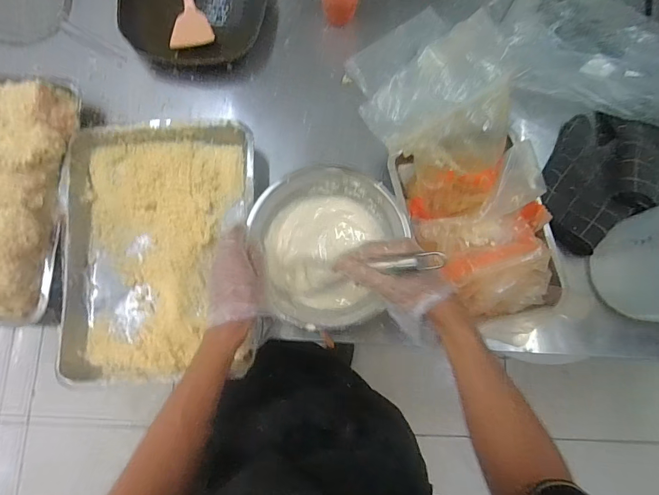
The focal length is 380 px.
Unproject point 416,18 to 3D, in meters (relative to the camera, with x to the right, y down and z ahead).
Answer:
(0.162, -0.425, 0.705)

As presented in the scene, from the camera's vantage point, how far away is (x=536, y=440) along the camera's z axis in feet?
1.24

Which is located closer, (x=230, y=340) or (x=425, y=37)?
(x=230, y=340)

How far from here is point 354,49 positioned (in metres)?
0.68

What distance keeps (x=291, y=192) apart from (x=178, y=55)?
342 mm

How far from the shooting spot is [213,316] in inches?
18.54

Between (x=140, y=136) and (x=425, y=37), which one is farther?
(x=425, y=37)

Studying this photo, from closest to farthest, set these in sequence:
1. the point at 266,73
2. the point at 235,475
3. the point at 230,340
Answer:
the point at 235,475 < the point at 230,340 < the point at 266,73

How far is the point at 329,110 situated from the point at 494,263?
0.37m

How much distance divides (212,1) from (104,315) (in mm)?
559

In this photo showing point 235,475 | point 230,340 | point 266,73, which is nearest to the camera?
point 235,475

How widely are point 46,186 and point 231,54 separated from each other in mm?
364

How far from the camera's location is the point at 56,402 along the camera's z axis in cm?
143.6

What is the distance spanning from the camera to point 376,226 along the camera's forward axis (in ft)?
1.95

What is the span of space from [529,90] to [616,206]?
0.777 ft

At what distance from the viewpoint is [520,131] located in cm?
65.4

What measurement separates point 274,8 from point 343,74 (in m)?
0.18

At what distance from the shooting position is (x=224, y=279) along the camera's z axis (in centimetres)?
47.6

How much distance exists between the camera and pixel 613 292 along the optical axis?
57.0 cm

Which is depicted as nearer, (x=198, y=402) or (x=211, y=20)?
(x=198, y=402)

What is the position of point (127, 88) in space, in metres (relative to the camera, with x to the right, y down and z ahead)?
(-0.356, -0.281, 0.668)

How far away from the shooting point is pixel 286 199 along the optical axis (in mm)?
577

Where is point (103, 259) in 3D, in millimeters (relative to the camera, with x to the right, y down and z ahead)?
(-351, 19, 587)
